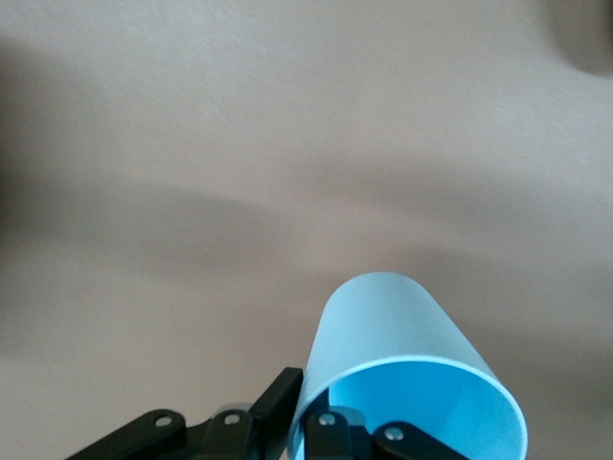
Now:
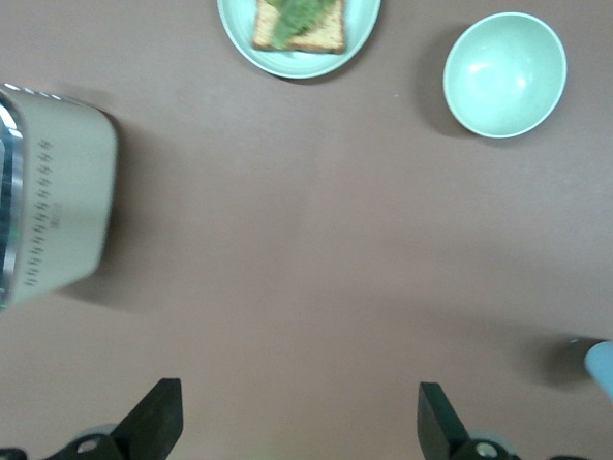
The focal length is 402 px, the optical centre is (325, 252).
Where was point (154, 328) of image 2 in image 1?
[70, 387]
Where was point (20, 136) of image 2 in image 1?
out of view
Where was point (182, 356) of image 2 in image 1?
hidden
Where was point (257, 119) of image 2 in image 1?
[243, 27]
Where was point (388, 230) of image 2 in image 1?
[464, 235]
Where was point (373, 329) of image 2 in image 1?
hidden
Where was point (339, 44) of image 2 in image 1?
out of view
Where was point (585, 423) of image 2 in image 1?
out of view
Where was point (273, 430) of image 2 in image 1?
out of view
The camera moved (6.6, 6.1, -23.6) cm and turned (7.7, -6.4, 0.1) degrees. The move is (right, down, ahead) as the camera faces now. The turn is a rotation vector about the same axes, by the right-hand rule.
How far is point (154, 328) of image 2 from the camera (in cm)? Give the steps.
Match in image 1: (70, 387)
Lens distortion: small
With the camera's turn undone = (70, 387) rotated by (-7.7, 6.4, -0.1) degrees = (118, 440)
Disparity in y = 440 − 328 = 112 px
Pixels from centre = 440 − 252 = 188 px
Depth = (focal length × move down − pixels from centre × move ahead) / disparity = (402 × 6.1 − 188 × (-23.6)) / 112 = (2452.2 − (-4436.8)) / 112 = 6889 / 112 = 61.5 cm
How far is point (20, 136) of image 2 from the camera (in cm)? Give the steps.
Match in image 1: out of view, so can't triangulate
Depth by eye ≈ 38.9 cm
